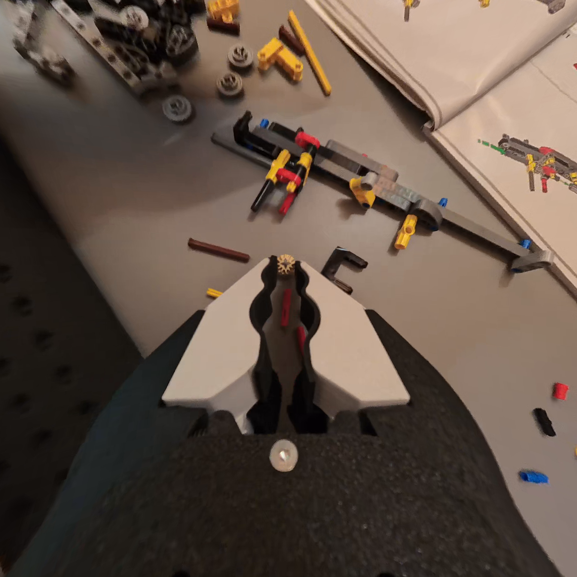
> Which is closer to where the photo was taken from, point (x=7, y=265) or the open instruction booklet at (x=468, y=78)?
point (x=7, y=265)
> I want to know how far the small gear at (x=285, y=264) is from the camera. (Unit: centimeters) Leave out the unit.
15.4
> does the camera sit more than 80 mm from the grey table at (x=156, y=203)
yes
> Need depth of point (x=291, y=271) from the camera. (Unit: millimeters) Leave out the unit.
155
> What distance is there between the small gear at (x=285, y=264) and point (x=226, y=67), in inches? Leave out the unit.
6.1
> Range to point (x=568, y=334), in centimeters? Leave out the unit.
16.6
